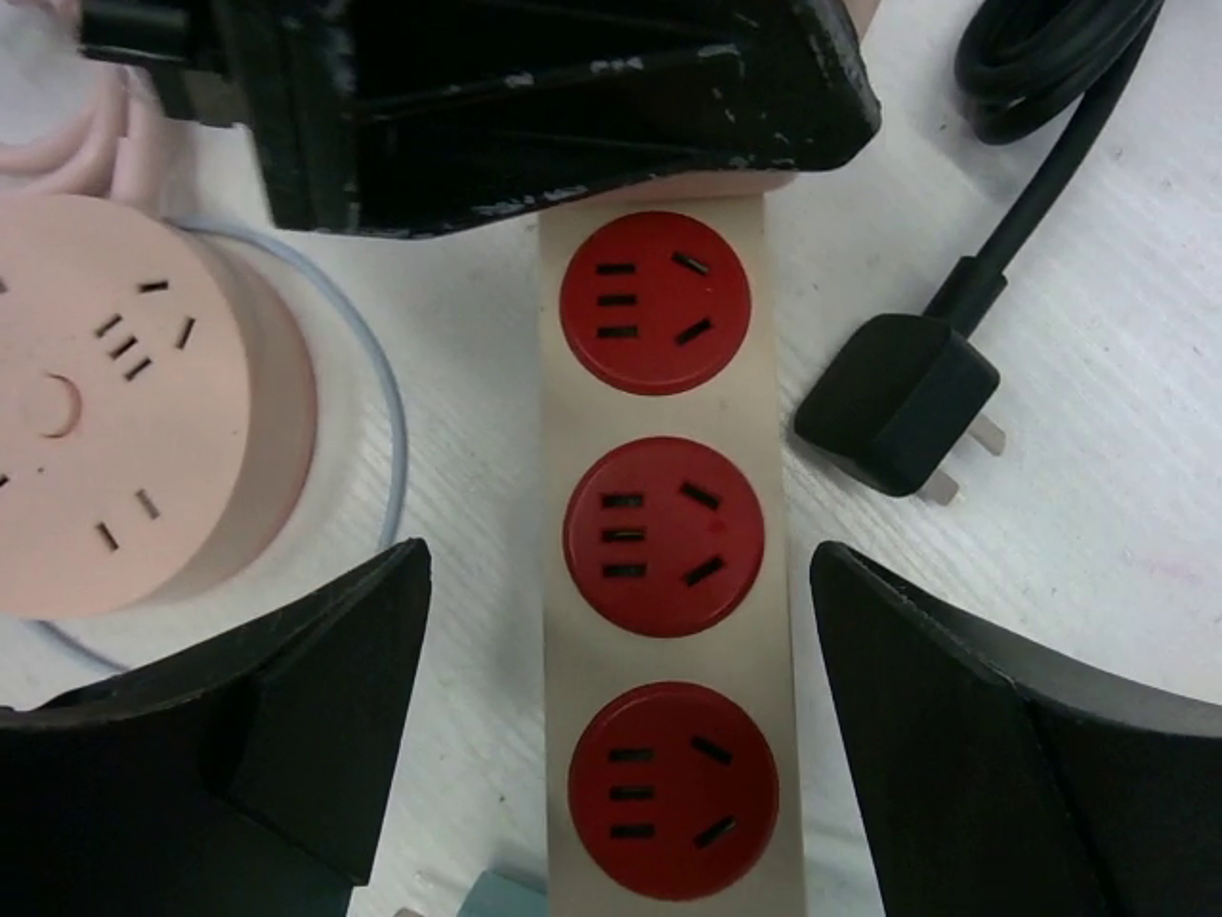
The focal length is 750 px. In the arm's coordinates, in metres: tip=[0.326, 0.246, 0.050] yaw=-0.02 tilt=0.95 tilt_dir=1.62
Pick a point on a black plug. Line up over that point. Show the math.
Black plug: at (905, 390)
Going straight down, the gripper lands at: (619, 560)
Error right in the image ≈ 0.057 m
Error up in the image ≈ 0.034 m
Image right, in the arm's axes = (cos(yaw), sin(yaw)) = (cos(-0.02), sin(-0.02)) = (1.000, -0.020)
Image up, in the arm's axes = (-sin(yaw), cos(yaw)) = (0.020, 1.000)
Move = error right × image right + error up × image up = 0.057 × (1.000, -0.020) + 0.034 × (0.020, 1.000) = (0.058, 0.033) m
Goal = tip + move = (0.326, 0.246) + (0.058, 0.033) = (0.384, 0.279) m
Length of the move = √(0.058² + 0.033²) = 0.067 m
Lined up already (within 0.02 m)? 0.067 ≥ 0.02, so no
